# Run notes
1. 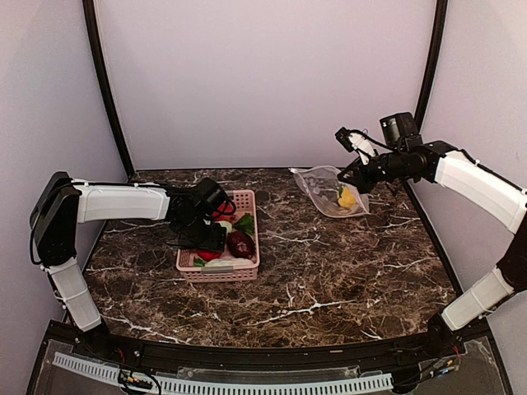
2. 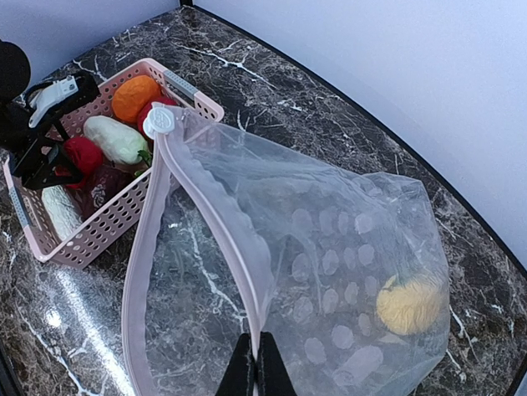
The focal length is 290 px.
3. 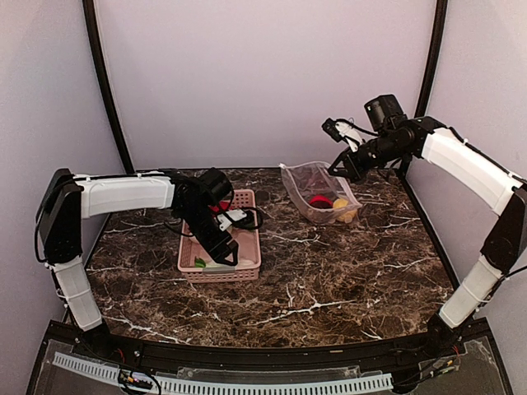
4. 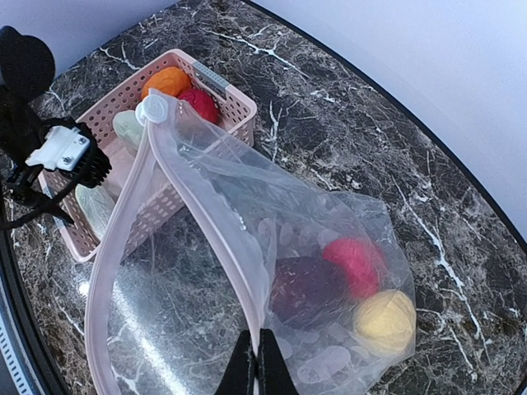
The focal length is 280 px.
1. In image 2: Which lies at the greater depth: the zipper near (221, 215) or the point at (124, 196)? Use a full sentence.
In terms of distance to the camera, between the zipper near (221, 215) and the point at (124, 196) the larger belongs to the point at (124, 196).
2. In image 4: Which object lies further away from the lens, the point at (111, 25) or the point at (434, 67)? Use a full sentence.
Between the point at (111, 25) and the point at (434, 67), the one lying at greater depth is the point at (111, 25).
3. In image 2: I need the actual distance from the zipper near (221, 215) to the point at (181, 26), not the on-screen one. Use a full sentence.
The actual distance between the zipper near (221, 215) and the point at (181, 26) is close to 68.8 cm.
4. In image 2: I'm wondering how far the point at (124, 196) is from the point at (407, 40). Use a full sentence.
The point at (407, 40) and the point at (124, 196) are 44.7 cm apart.
